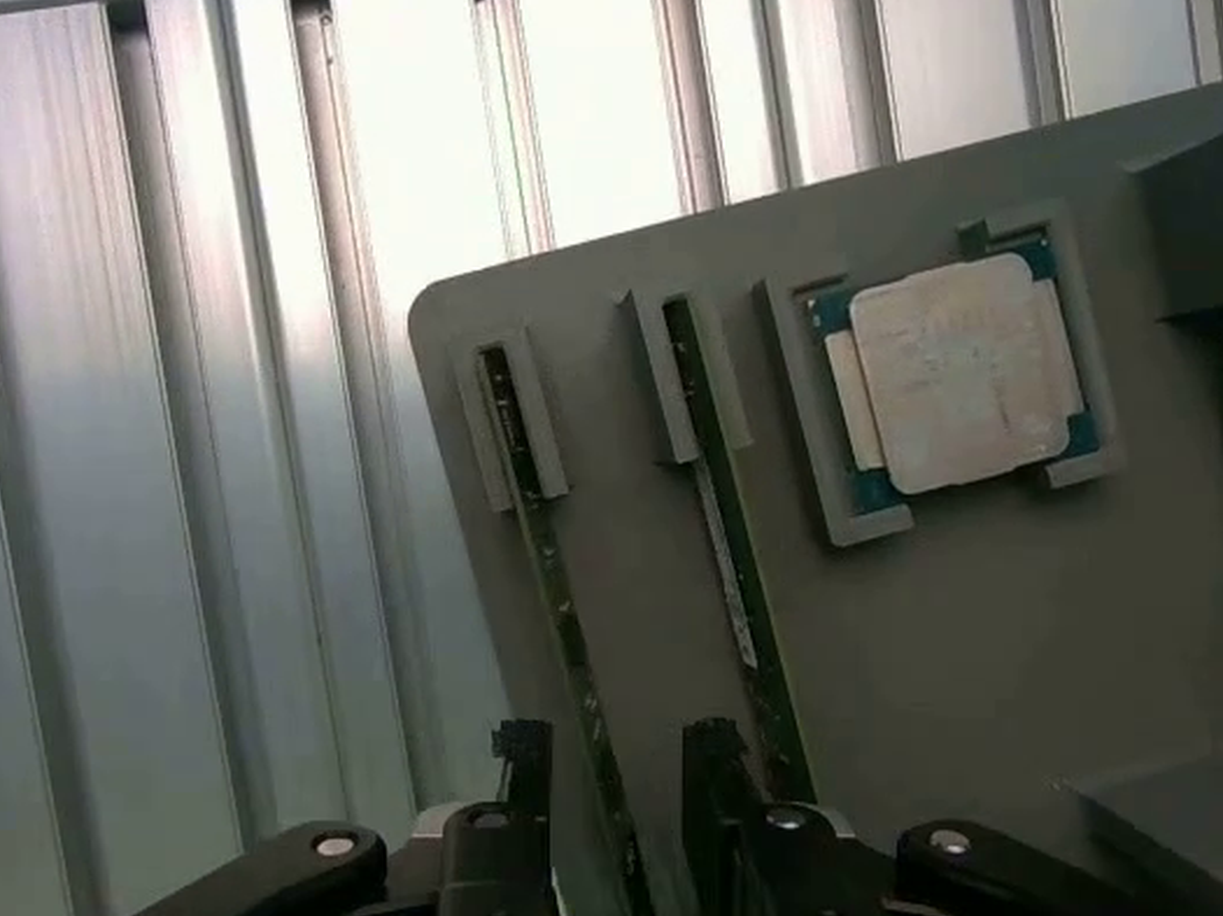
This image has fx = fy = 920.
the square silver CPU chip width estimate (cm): 4.8
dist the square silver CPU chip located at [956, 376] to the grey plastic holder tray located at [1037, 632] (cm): 6.2
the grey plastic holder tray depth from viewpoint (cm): 20.0
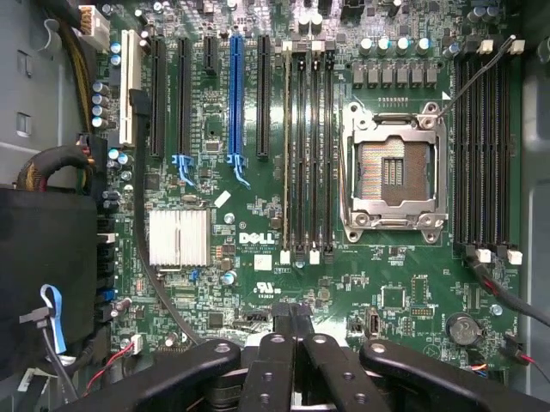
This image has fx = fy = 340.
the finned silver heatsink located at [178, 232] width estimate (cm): 4.6
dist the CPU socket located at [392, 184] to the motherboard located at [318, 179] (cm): 5.4
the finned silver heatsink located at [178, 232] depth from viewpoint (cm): 25.4
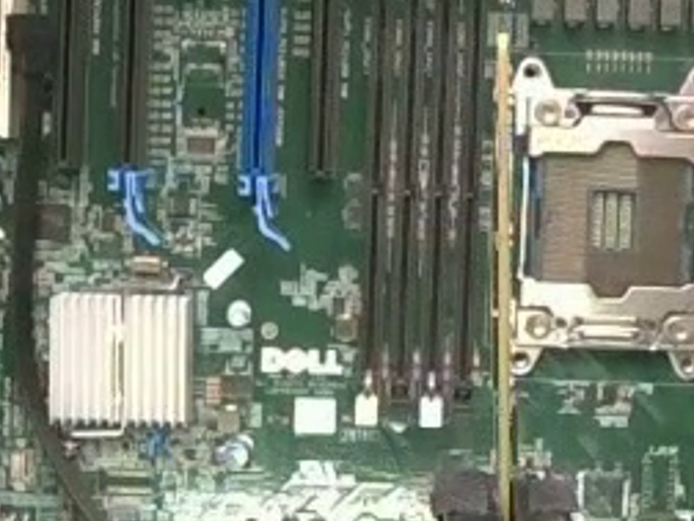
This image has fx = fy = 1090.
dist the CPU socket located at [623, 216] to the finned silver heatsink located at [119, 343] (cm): 16.8
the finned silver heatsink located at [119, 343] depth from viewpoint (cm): 34.8
